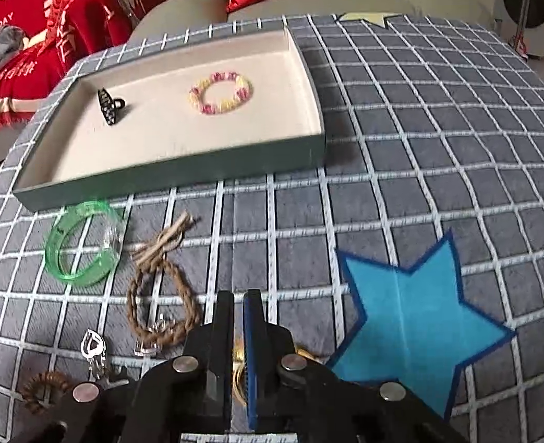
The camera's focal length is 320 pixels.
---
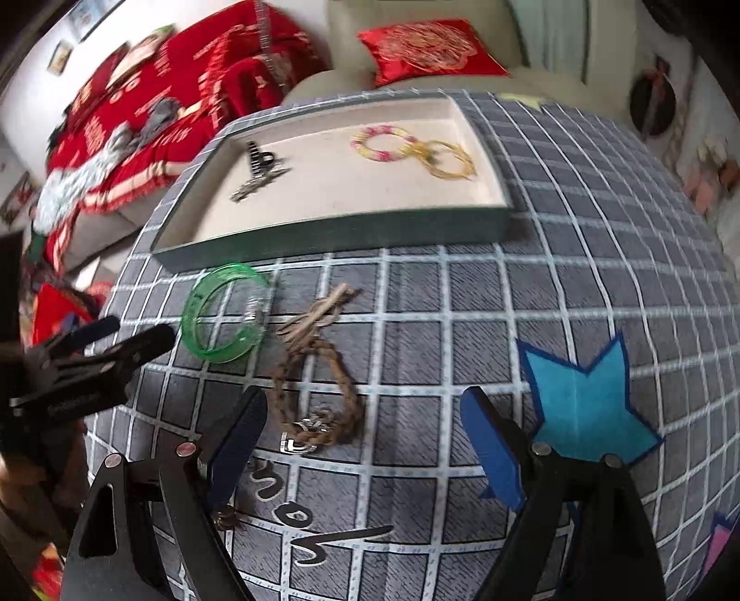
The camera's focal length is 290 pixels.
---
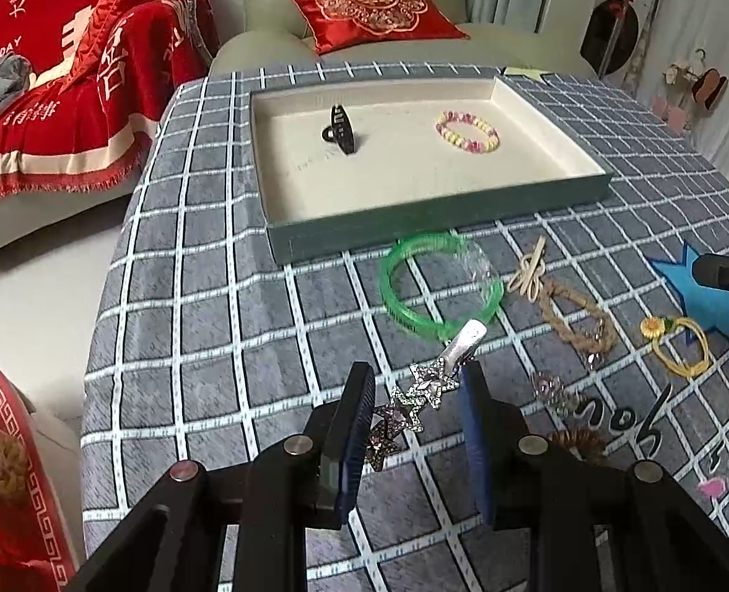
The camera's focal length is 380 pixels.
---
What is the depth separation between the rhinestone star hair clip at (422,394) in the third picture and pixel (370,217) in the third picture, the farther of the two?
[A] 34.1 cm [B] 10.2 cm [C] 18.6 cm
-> B
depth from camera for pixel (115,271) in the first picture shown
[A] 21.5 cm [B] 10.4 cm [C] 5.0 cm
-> A
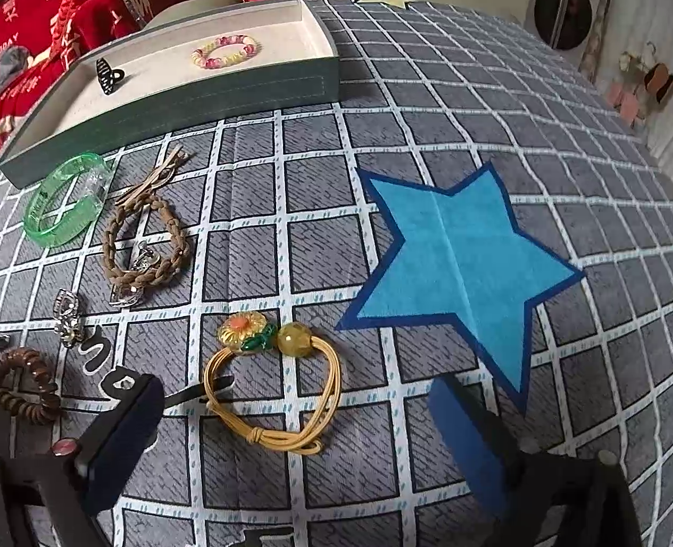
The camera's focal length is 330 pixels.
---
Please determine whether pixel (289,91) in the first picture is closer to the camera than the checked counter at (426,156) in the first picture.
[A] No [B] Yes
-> A
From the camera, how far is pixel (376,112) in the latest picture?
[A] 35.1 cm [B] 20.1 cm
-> B
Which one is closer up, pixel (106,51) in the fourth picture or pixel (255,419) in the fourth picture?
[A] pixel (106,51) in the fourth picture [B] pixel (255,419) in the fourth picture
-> B
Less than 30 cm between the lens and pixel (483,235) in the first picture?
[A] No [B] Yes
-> B
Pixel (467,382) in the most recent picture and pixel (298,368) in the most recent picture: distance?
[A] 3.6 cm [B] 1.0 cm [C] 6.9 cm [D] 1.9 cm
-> C
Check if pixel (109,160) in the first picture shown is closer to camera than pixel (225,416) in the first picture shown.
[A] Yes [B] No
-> B
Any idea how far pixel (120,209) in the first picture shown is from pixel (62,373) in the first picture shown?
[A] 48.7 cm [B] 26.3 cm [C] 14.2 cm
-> C
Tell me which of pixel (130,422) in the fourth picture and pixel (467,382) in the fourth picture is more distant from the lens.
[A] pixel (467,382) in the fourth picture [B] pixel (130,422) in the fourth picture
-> A
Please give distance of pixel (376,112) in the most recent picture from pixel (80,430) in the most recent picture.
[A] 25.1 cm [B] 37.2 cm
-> A
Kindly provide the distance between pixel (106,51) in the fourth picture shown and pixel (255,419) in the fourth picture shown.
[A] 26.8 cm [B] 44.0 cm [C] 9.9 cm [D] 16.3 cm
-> B
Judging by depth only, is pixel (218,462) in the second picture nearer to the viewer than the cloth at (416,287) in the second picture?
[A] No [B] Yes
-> B
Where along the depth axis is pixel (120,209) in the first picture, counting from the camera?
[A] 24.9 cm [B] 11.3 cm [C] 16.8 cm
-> A
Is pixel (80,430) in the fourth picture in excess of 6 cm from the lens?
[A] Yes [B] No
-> A
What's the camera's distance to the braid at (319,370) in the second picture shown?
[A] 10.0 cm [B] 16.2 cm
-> B
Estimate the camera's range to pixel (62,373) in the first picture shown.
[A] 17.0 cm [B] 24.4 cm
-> A
